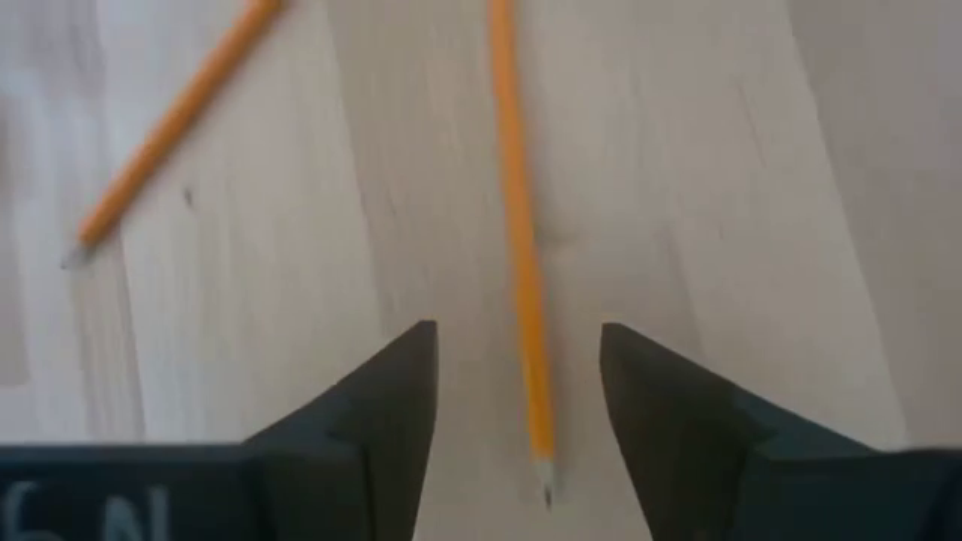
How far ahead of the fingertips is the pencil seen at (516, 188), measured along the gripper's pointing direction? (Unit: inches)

2.3

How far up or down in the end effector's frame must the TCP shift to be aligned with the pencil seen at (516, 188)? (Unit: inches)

1.0 up

